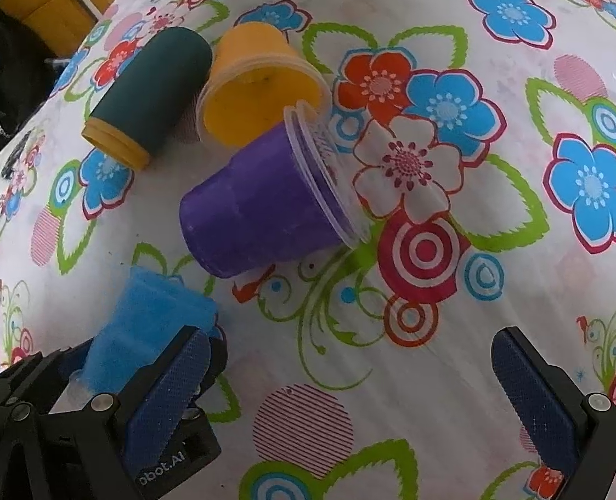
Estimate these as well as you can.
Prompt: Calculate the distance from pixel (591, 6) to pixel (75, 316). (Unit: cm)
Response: About 57.6 cm, straight-line.

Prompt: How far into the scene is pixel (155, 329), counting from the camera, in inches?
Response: It's about 5.7 in away.

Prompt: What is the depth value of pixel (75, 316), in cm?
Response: It's about 22.7 cm away.

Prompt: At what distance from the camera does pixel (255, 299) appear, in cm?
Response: Close to 19.5 cm.

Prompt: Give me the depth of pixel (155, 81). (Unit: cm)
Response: Close to 19.8 cm.

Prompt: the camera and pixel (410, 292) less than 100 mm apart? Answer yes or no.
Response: no

